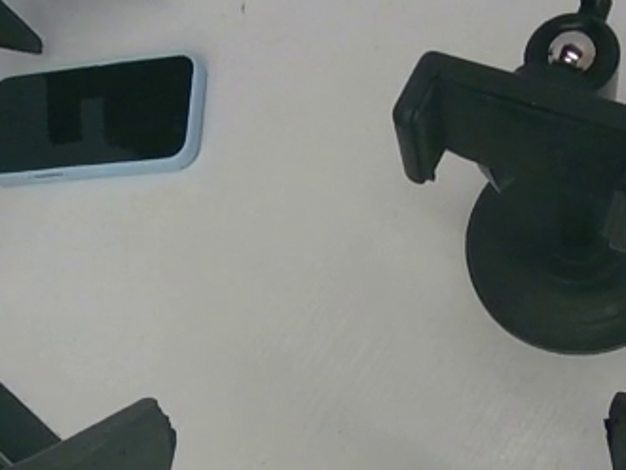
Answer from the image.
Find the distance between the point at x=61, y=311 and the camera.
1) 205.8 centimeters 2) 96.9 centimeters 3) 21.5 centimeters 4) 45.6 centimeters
4
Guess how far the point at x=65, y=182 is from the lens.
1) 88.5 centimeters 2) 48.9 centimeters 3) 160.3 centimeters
2
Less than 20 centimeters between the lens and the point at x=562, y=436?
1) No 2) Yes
1
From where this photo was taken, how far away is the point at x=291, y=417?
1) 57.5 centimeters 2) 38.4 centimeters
2
